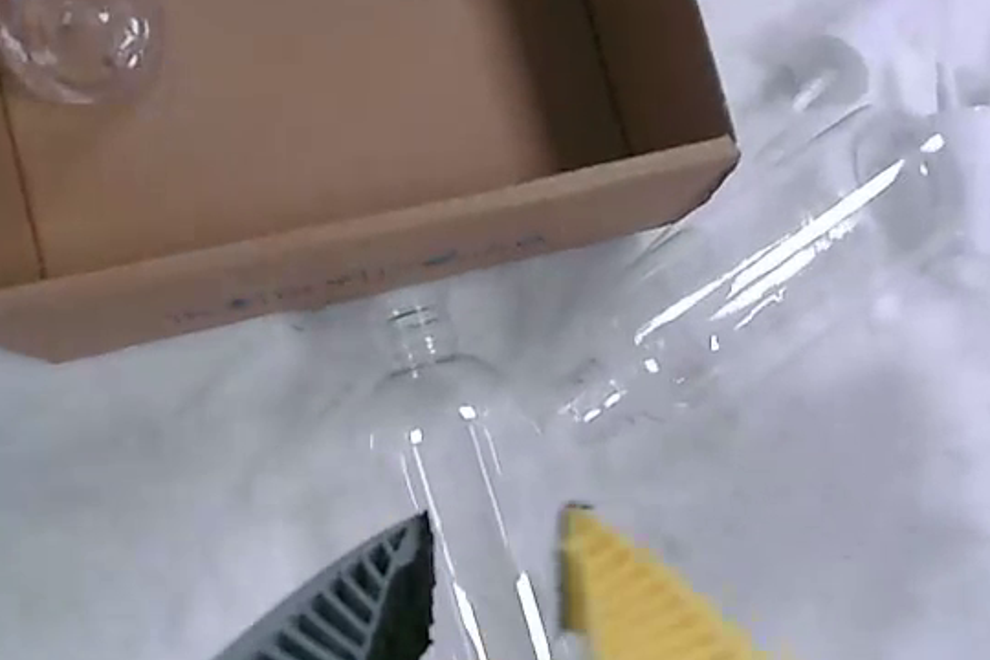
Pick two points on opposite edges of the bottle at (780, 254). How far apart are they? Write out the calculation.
Real size ≈ 13.8 cm
Endpoints: (550, 424), (941, 136)
Size in pixels = √((941 − 550)² + (424 − 136)²) = 486 px
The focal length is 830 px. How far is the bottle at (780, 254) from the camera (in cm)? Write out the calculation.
Distance = focal length × real size ÷ size in pixels = 830 × 13.8 ÷ 486 = 23.6 cm
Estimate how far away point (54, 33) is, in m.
0.207
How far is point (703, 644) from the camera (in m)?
0.098
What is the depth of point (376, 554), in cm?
11.6
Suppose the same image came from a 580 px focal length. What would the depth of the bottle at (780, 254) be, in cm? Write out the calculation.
Distance = focal length × real size ÷ size in pixels = 580 × 13.8 ÷ 486 = 16.5 cm
